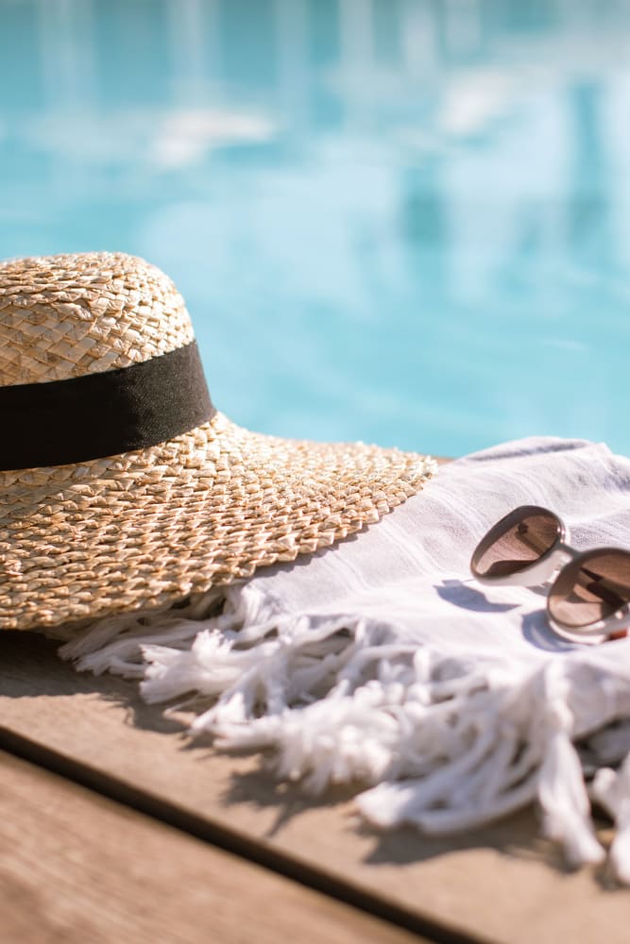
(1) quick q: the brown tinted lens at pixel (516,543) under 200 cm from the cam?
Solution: Yes
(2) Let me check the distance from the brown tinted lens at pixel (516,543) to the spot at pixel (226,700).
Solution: 192 mm
